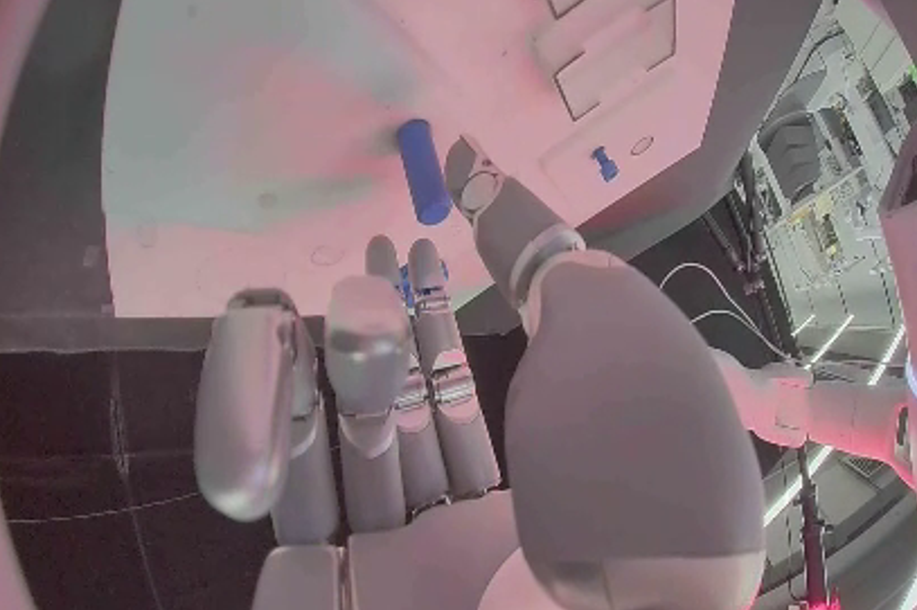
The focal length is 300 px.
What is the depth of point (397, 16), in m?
0.087
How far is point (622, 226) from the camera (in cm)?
43.2
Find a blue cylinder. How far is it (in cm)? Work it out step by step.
Position in the image: (424, 172)
Endpoints: (409, 123), (437, 222)
Size in pixels = √((437 − 409)² + (222 − 123)²) = 103 px
Real size ≈ 4.2 cm
Distance from the camera = focal length × real size ÷ size in pixels = 300 × 4.2 ÷ 103 = 12.2 cm
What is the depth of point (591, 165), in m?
0.235
